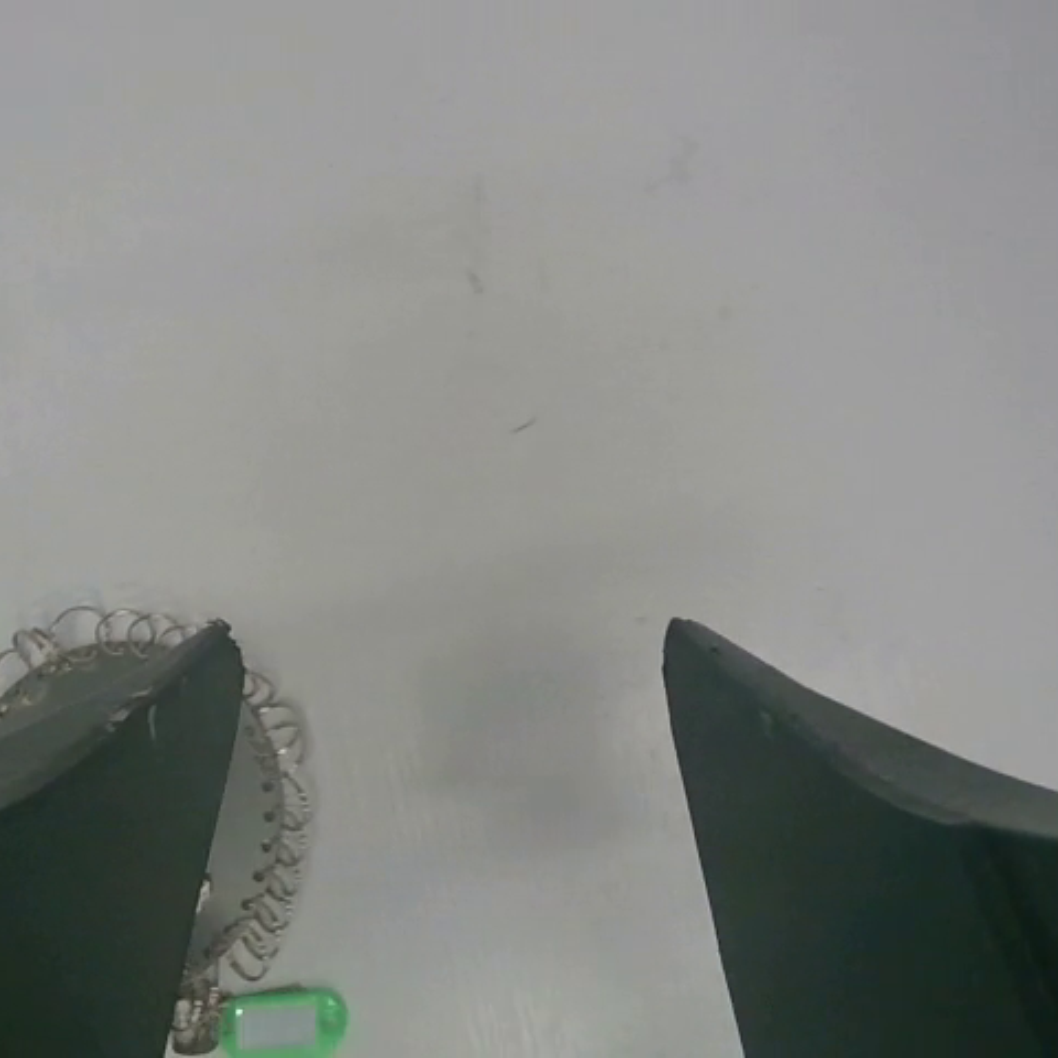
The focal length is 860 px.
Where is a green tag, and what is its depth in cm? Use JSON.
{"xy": [303, 1023], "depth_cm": 32.1}
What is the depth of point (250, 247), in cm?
38.3
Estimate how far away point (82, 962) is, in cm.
8.7
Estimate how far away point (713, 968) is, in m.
0.311
